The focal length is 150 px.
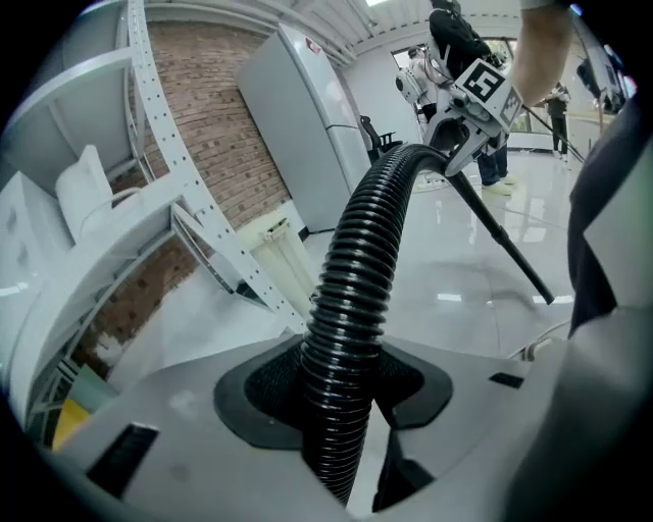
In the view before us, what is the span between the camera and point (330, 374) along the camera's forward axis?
0.233 ft

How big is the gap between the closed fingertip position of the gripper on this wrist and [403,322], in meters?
0.43

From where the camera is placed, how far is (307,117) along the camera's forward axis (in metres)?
0.72

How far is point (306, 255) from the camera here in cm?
58.6

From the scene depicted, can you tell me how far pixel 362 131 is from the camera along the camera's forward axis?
8.329 feet

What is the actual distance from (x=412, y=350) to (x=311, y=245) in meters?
1.15

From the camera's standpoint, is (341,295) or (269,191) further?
(269,191)

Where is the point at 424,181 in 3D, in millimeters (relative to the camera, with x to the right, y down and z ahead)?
(962, -805, 1344)

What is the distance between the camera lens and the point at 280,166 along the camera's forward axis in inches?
40.86

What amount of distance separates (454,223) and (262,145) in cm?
144.3

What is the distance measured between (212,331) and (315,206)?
1020 mm

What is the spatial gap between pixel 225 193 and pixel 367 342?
112.5 centimetres

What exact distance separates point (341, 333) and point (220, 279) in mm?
942

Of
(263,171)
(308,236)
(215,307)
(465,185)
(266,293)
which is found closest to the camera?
(465,185)

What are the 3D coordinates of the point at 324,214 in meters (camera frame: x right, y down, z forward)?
(-0.046, -0.353, 1.161)

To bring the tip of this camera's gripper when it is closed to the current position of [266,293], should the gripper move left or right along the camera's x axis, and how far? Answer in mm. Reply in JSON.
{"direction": "left", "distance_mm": 176}

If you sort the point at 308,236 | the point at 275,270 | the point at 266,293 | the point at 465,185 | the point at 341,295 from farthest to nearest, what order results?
the point at 308,236, the point at 275,270, the point at 266,293, the point at 465,185, the point at 341,295

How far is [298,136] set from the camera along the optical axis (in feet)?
2.69

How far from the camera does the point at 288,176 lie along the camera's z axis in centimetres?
107.3

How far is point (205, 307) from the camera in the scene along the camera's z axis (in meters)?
0.64

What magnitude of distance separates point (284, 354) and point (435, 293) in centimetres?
56.2

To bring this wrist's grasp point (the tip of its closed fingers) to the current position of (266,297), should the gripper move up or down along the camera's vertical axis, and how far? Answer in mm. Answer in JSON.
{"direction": "down", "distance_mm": 44}

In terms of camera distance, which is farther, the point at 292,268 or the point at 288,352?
the point at 292,268

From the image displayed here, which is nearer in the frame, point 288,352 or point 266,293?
point 288,352

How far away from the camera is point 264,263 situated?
0.46 m

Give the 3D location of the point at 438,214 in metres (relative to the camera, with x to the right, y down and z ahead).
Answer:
(0.682, -0.292, 0.850)

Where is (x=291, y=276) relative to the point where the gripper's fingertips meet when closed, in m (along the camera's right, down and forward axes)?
(-0.147, 0.005, 0.421)
